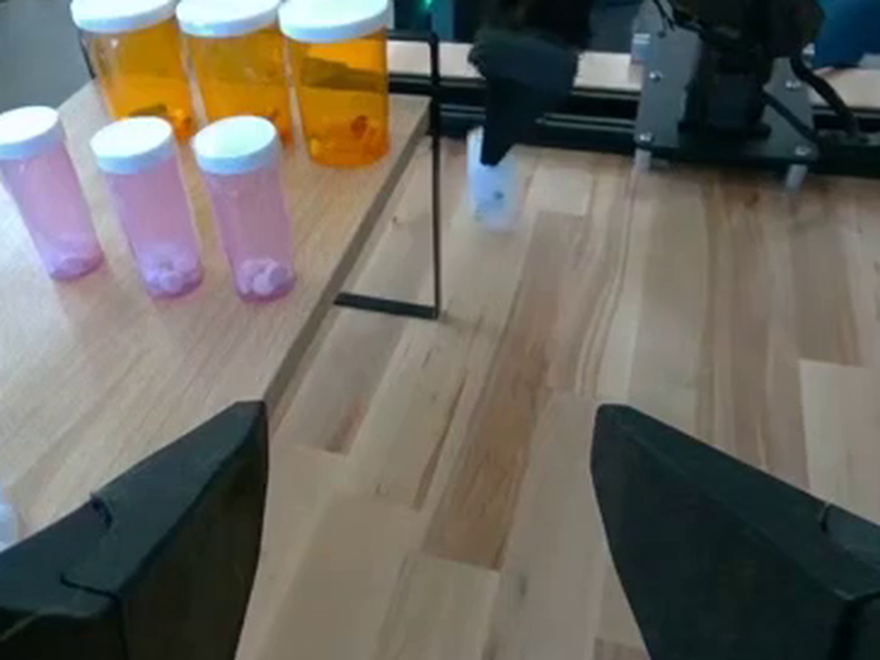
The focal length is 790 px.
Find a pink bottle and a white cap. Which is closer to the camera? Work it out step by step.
Pink bottle: at (22, 134), depth ≈ 26.7 cm
White cap: at (221, 10), depth ≈ 32.8 cm
Comparison: 26.7 < 32.8
Closer to the camera: pink bottle
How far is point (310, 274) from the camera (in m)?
0.29
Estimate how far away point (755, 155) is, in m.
0.56
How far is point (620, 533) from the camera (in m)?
0.10
